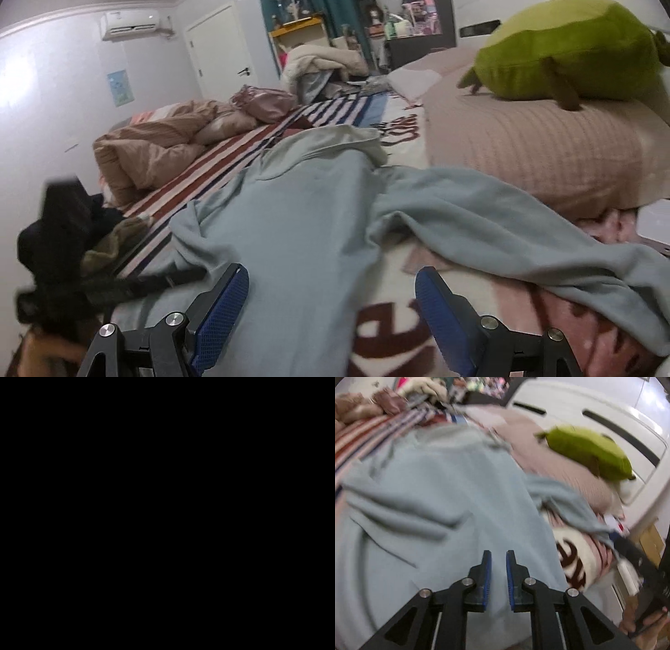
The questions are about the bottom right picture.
1. Tell me the distance between point (445, 480) and the pale blue sweatshirt at (435, 505).
0.053 metres
2. depth of point (445, 480)
0.218 metres
3. What's the camera's distance to the pale blue sweatshirt at (435, 505)?
0.188 metres
4. camera to point (593, 558) distance pls
0.251 metres
